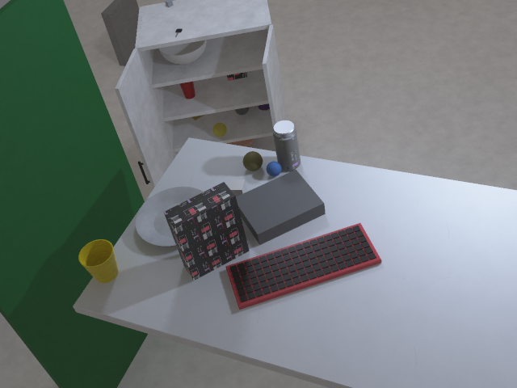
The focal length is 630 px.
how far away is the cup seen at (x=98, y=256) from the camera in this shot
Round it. 1.6 meters
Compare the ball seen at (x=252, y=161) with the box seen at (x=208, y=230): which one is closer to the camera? the box
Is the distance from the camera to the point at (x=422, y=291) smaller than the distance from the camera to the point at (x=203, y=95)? yes
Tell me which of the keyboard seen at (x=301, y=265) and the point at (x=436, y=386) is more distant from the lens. the keyboard seen at (x=301, y=265)
